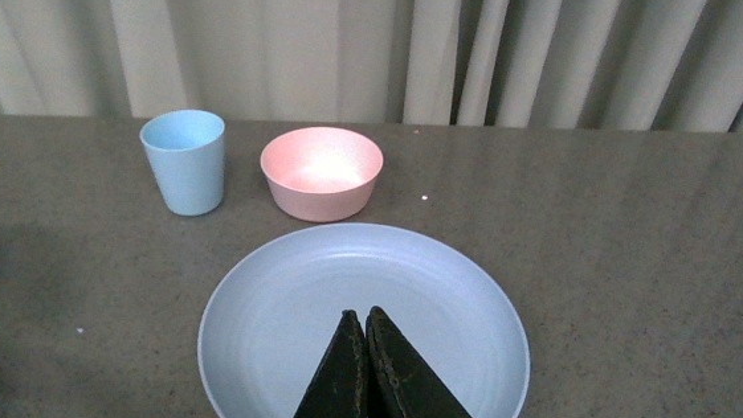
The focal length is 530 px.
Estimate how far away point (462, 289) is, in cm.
41.8
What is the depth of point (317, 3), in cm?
58.4
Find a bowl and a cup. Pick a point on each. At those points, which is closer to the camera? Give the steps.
Bowl: pixel (321, 171), depth ≈ 57.6 cm
Cup: pixel (184, 185), depth ≈ 49.5 cm
Comparison: 49.5 < 57.6
Answer: cup
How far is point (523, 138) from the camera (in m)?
0.671
